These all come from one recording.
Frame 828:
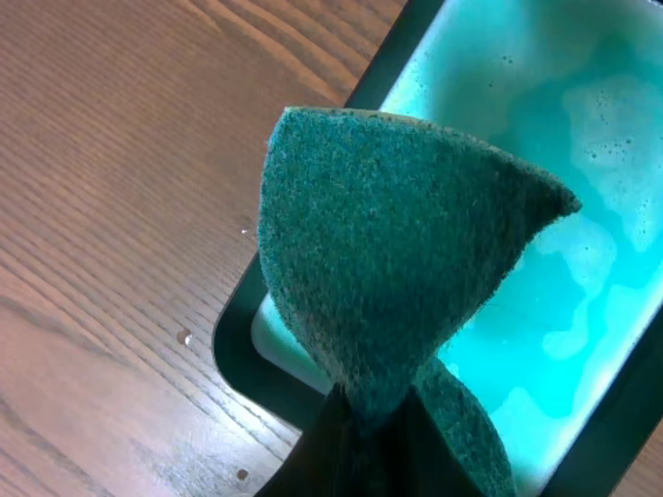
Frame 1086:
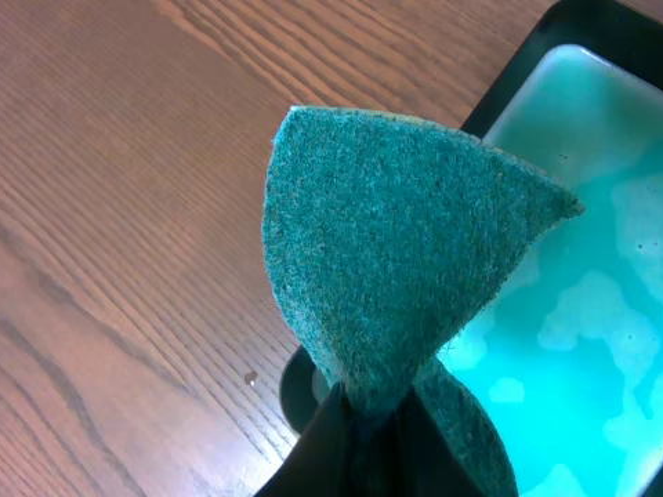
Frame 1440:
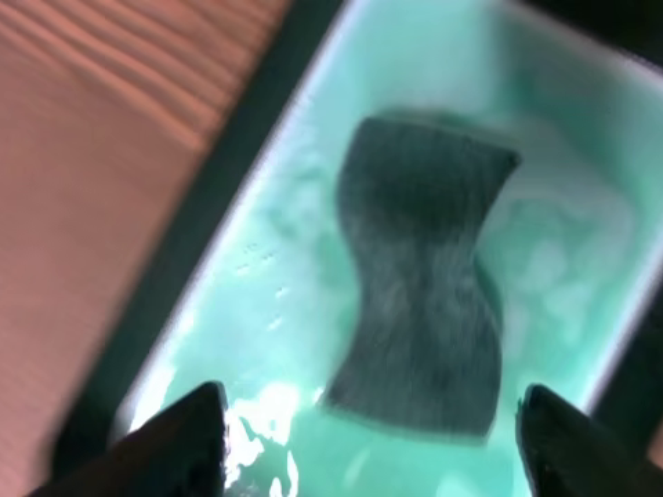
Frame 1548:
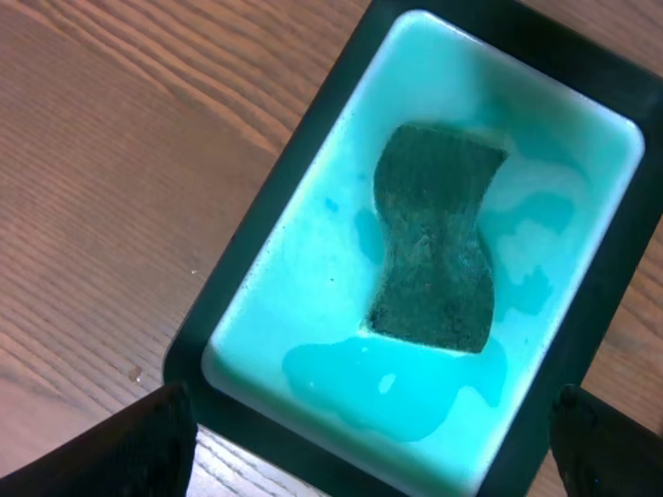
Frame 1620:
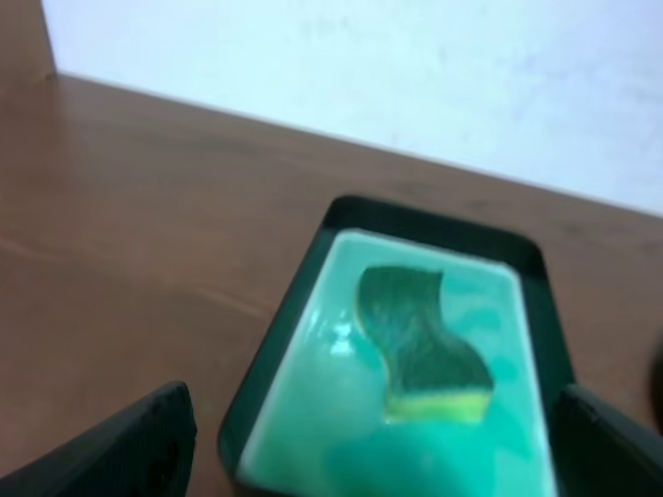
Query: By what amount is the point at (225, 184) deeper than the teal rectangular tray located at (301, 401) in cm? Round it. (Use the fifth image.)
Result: My estimate is 21 cm.
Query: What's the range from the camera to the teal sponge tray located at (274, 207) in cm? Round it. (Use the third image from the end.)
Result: It's 20 cm away.
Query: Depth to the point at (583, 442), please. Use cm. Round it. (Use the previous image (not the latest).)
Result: It's roughly 8 cm from the lens.
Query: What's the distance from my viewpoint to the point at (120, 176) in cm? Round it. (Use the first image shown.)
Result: Around 25 cm.
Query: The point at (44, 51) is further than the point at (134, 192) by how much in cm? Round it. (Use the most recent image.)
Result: 20 cm behind.
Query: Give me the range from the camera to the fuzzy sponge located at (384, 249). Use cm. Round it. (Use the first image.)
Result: The camera is 8 cm from the fuzzy sponge located at (384, 249).
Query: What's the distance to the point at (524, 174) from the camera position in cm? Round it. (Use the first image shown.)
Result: Maybe 8 cm.
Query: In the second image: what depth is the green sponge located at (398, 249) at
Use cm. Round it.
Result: I'd estimate 8 cm.
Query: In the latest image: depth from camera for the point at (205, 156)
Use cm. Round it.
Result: Roughly 52 cm.
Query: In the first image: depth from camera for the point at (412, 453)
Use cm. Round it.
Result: About 6 cm from the camera.
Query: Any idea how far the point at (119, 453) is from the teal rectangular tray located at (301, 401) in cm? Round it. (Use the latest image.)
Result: Straight line: 21 cm.
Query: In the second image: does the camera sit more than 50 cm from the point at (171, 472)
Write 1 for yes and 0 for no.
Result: 0
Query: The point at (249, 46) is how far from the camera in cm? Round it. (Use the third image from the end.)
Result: It's about 21 cm away.
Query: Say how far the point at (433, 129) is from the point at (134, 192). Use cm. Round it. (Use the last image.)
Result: 36 cm or so.
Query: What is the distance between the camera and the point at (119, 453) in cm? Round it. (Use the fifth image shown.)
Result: Around 7 cm.
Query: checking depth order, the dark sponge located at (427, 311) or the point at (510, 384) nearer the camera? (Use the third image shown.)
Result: The dark sponge located at (427, 311) is nearer the lens.
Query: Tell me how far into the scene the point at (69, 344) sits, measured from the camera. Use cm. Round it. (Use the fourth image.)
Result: About 27 cm.
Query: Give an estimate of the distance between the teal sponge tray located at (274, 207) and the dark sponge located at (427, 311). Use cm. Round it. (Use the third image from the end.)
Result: That's roughly 8 cm.
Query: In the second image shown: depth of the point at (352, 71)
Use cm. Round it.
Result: Roughly 29 cm from the viewpoint.
